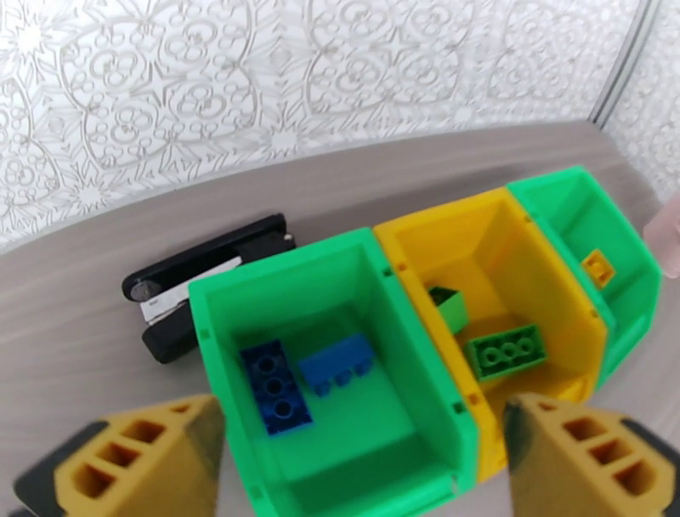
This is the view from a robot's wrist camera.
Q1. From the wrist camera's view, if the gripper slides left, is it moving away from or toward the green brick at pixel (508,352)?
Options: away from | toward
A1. away from

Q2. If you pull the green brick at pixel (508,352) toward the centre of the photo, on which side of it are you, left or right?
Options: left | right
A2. left

